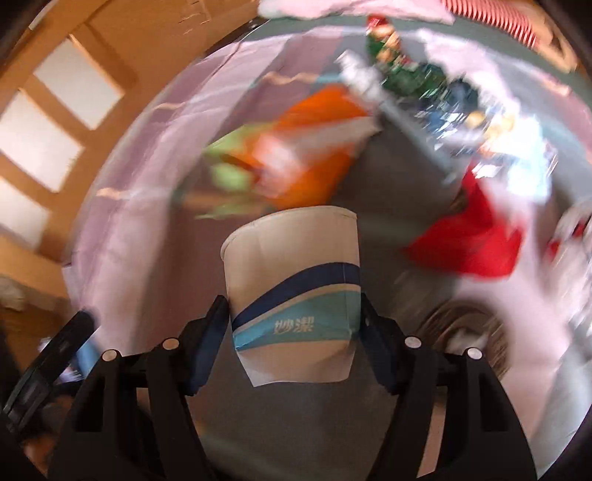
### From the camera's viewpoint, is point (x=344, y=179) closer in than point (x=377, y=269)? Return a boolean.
False

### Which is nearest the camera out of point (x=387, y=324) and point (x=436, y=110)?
Point (x=387, y=324).

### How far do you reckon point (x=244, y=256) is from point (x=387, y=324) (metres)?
0.077 metres.

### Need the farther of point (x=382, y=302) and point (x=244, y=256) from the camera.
Point (x=382, y=302).

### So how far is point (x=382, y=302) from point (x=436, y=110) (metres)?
0.161 metres.

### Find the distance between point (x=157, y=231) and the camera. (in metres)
0.223 metres.

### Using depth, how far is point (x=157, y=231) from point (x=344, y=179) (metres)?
0.203 metres.

